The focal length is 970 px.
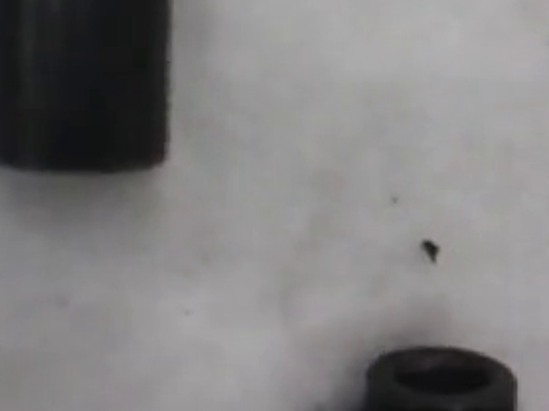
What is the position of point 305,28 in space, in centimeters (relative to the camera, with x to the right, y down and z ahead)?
(0.4, -2.1, 11.3)

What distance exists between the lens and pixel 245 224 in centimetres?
11.7

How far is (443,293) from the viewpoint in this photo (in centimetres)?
12.4

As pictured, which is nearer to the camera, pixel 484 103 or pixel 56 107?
pixel 56 107

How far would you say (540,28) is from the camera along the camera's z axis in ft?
0.387

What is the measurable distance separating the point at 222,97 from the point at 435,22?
0.090 ft

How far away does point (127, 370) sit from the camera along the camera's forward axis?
11.9cm

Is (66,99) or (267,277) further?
(267,277)

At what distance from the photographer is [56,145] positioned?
0.316 ft

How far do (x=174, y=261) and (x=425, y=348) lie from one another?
31mm

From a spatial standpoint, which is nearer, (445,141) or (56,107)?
(56,107)

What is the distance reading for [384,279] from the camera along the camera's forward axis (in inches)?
4.80

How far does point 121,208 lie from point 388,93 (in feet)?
0.111

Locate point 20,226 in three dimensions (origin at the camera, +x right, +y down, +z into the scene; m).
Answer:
(-0.028, 0.002, 0.113)

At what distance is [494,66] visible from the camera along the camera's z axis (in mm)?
118

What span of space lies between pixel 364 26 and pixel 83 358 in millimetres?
51

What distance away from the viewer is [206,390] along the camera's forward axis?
121 millimetres

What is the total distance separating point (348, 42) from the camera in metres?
0.114

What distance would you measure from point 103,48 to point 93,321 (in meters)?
0.035

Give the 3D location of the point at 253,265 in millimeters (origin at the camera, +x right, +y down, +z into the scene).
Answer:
(-2, 7, 118)
